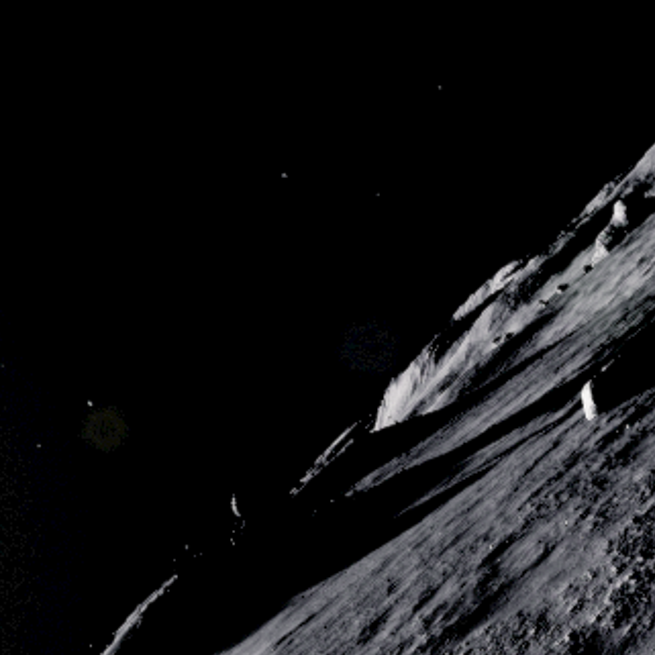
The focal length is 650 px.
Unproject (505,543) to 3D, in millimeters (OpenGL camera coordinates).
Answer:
(2316, -2964, -9012)

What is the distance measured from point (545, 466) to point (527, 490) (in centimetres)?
107

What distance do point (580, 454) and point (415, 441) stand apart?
146ft

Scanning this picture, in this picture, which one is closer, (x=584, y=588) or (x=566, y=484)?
(x=584, y=588)

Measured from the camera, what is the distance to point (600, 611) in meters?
5.43

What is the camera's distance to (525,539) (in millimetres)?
8578

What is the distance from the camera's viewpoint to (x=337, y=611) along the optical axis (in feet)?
39.7

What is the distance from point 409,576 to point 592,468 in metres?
3.39

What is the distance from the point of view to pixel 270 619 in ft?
54.4

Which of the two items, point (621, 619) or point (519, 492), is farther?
point (519, 492)

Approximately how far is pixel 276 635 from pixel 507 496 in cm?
605

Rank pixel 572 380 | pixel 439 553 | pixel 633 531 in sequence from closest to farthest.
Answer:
pixel 633 531
pixel 439 553
pixel 572 380

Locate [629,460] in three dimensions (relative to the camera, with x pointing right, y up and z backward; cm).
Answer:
(377, -178, -898)

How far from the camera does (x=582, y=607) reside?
5.71 metres

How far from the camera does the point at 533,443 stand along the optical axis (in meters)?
15.2

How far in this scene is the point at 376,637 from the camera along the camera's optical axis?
8.78 meters

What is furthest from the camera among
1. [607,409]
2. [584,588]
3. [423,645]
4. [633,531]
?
[607,409]

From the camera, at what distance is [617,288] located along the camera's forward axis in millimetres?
59644

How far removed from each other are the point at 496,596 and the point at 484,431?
60.6ft

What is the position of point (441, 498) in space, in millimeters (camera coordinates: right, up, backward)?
(2716, -4342, -16444)

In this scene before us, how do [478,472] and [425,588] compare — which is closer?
[425,588]

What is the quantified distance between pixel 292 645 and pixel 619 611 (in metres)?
8.13

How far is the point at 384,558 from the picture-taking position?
1401 centimetres
